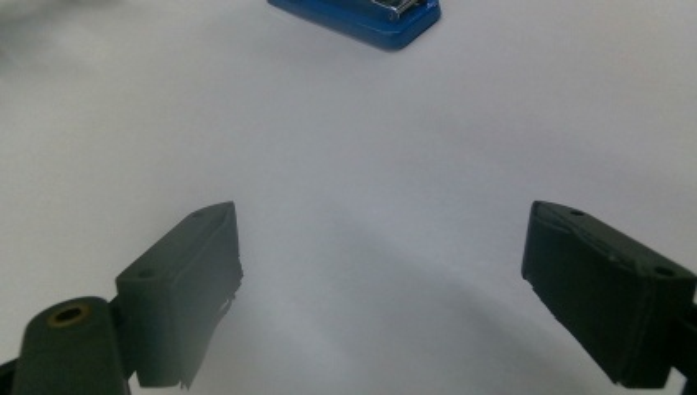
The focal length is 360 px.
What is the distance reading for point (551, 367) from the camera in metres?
0.115

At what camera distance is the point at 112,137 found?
0.214 metres

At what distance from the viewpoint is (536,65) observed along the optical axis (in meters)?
0.190

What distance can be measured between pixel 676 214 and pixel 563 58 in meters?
0.098

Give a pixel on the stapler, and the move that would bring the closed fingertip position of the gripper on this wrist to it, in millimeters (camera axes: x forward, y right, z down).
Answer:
(362, 17), offset (106, 0, -117)

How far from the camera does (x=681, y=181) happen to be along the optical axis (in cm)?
14.2

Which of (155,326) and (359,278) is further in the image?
(359,278)

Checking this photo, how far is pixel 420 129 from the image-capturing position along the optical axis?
0.179m

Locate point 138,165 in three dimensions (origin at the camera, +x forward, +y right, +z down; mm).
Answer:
(197, -116, -18)

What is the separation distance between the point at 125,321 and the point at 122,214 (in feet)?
0.459

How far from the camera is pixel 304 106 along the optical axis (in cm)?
20.1

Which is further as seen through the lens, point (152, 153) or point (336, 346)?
point (152, 153)

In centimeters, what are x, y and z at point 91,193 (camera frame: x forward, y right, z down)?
(19.1, -13.8, -0.2)

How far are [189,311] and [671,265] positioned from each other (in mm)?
90

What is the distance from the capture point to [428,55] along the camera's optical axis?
0.208m

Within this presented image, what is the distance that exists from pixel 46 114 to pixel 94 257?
0.449 ft

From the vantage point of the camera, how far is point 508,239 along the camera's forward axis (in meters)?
0.141

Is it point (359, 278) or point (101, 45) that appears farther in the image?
point (101, 45)
